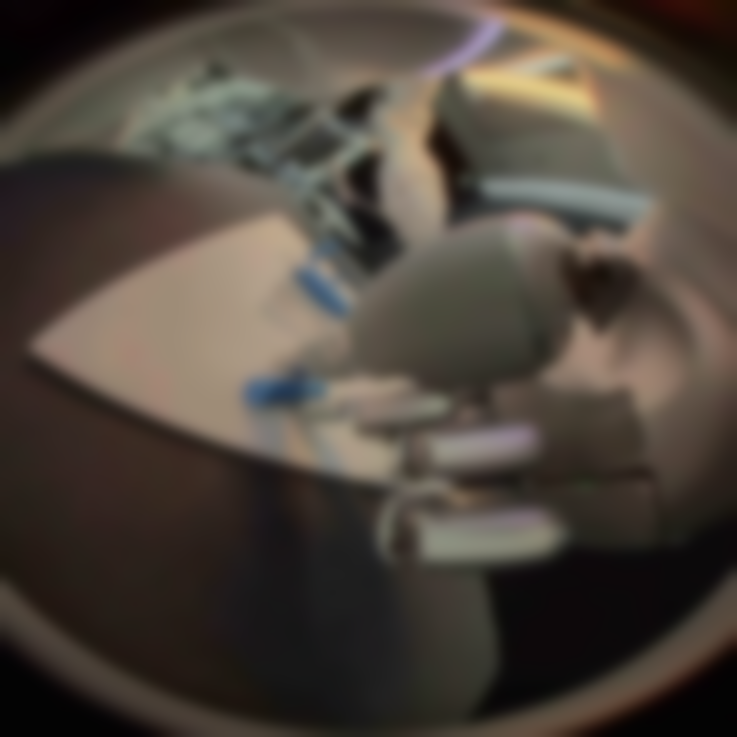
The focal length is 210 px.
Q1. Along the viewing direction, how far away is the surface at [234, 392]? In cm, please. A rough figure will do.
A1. 10 cm

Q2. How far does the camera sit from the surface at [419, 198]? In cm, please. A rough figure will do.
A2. 31 cm

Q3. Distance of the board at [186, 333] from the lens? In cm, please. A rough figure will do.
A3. 9 cm

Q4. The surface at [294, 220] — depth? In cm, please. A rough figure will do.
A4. 36 cm

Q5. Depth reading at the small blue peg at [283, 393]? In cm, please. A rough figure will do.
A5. 11 cm

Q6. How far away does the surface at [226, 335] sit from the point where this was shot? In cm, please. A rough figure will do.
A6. 11 cm

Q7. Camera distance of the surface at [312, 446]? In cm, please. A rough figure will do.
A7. 13 cm

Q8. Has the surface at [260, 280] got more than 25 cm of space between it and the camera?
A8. No

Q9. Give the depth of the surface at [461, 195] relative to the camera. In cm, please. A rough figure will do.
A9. 205 cm

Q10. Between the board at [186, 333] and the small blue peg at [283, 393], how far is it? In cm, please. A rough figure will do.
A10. 5 cm

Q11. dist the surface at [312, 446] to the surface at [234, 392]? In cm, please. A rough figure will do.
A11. 5 cm

